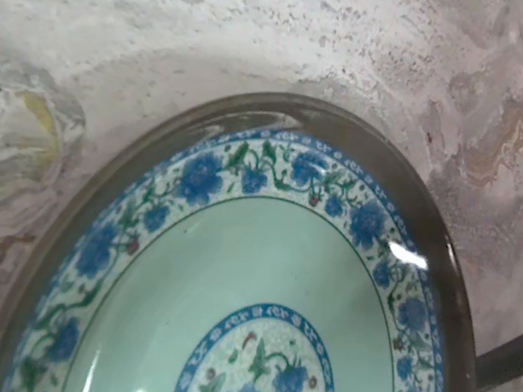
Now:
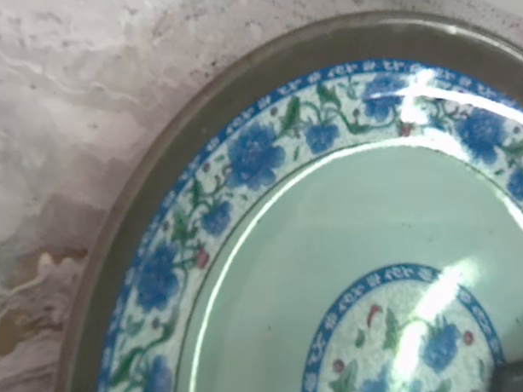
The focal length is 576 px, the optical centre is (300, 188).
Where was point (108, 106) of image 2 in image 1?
out of view
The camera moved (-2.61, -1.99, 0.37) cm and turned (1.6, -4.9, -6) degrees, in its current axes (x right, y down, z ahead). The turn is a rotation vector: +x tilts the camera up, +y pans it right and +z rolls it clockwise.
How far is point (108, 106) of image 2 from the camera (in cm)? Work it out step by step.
In image 1: out of view, so can't triangulate
Estimated depth ≈ 10.5 cm
